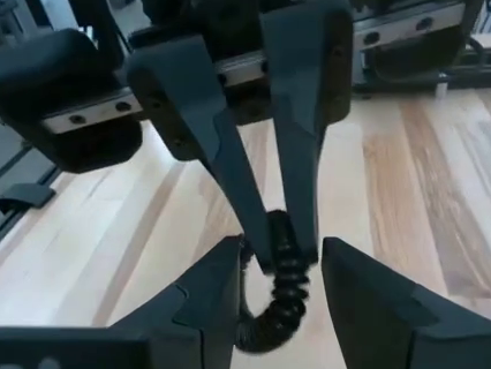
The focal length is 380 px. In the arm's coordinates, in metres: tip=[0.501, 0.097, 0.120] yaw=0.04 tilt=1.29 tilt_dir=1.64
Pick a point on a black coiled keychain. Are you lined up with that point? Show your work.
Black coiled keychain: at (284, 319)
Going straight down, the gripper lands at: (281, 249)
Offset right in the picture ≈ -0.002 m
Offset up in the picture ≈ -0.018 m
Picture right, in the arm's axes = (cos(yaw), sin(yaw)) = (cos(0.04), sin(0.04)) = (0.999, 0.040)
Picture up, in the arm's axes = (-sin(yaw), cos(yaw)) = (-0.040, 0.999)
Move = offset right · picture right + offset up · picture up = -0.002 · (0.999, 0.040) + (-0.018) · (-0.040, 0.999) = (-0.001, -0.018) m
Goal = tip + move = (0.501, 0.097) + (-0.001, -0.018) = (0.500, 0.079) m
Length of the move = √((-0.001)² + (-0.018)²) = 0.018 m
Lined up (within 0.02 m)? 0.018 < 0.02, so yes
